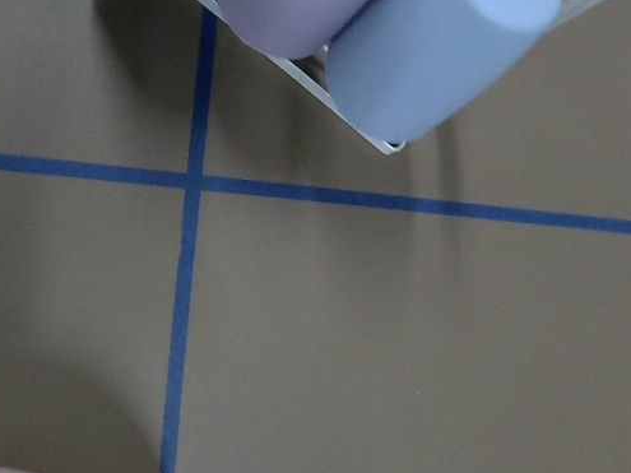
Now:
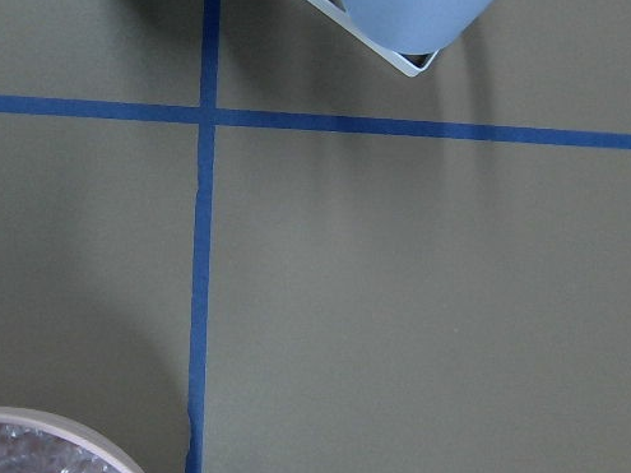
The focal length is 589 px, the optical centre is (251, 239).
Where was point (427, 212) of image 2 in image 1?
[396, 281]
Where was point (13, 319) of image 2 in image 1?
out of view
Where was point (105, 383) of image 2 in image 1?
[79, 438]
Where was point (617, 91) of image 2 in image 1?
[572, 176]
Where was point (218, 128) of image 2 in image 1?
[203, 193]
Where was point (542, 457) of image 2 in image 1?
out of view
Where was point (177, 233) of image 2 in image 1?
[159, 294]
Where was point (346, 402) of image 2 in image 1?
[313, 462]
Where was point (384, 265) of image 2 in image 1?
[354, 331]
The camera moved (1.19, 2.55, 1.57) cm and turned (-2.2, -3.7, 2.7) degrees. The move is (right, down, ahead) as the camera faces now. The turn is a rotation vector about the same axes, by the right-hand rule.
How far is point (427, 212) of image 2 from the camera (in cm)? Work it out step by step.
Same point in image 1: (396, 281)
Lens distortion: small
Corrected for the turn = (396, 281) rotated by (2.2, 3.7, -2.7) degrees = (438, 251)
Parallax in y = 251 - 212 = 39 px
Pixels from centre = 251 - 239 = 12 px
Depth = (focal length * move down - pixels from centre * move ahead) / parallax = (589 * 2.55 - 12 * 1.57) / 39 = (1501.95 - 18.84) / 39 = 1483.11 / 39 = 38.0 cm
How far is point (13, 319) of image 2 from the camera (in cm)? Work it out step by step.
Same point in image 1: out of view, so can't triangulate
Depth by eye ≈ 34.5 cm
